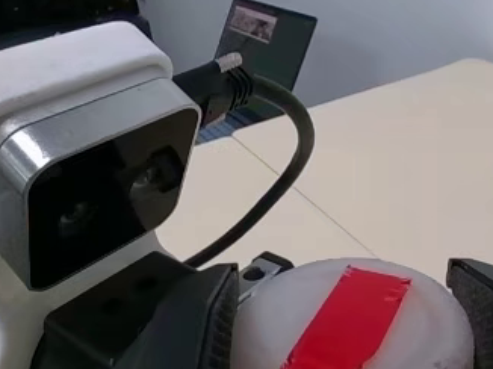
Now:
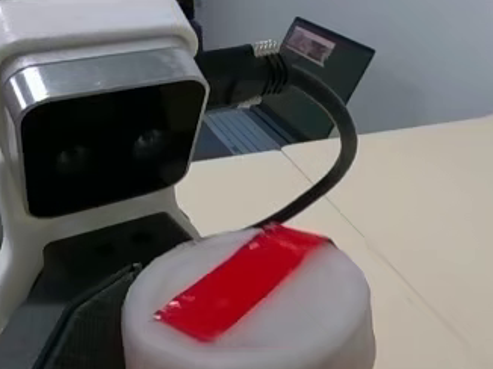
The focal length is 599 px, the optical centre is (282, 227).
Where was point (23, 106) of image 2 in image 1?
moved
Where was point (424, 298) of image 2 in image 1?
hidden
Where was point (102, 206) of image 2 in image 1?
moved
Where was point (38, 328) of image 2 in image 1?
on the gripper
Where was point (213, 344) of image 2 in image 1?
moved
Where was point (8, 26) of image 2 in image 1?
moved
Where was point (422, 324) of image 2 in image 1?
hidden
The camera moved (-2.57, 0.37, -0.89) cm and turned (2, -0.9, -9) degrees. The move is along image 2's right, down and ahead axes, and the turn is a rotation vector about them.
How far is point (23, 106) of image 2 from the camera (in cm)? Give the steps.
Same point in image 1: it moved, so can't triangulate
Depth by eye ≈ 11.0 cm
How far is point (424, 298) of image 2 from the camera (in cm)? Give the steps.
Same point in image 1: hidden, so can't triangulate
Depth by eye ≈ 46.2 cm
